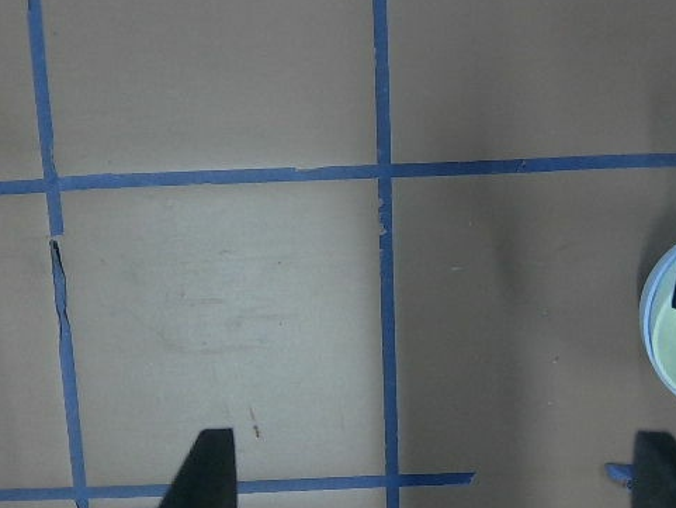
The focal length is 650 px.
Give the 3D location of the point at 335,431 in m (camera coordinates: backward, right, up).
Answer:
(-0.509, -0.002, -0.137)

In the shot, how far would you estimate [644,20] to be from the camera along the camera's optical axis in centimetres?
44.8

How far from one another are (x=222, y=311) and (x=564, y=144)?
28.0 cm

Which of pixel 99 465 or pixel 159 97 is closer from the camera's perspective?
pixel 159 97

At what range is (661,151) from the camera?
1.520 feet

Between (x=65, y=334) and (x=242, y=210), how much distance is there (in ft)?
0.54

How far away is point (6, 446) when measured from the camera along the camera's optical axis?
20.48 inches

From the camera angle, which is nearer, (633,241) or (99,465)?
(633,241)

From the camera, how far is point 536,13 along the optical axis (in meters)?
0.45

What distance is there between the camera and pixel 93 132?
1.556 ft

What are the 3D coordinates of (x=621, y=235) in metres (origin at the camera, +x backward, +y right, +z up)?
(-0.475, 0.210, 0.013)

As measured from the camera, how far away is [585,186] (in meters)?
0.47

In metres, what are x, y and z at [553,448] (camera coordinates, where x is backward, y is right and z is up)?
(-0.506, 0.167, -0.151)

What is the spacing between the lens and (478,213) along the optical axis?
1.561ft

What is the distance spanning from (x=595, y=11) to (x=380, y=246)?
0.23 m

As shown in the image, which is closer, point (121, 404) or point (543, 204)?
point (543, 204)

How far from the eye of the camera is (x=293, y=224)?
481mm

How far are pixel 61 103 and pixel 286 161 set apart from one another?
0.545ft

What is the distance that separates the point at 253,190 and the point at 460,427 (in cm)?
24.0

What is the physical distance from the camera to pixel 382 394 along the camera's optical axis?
502 mm

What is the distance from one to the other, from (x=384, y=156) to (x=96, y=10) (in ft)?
0.75
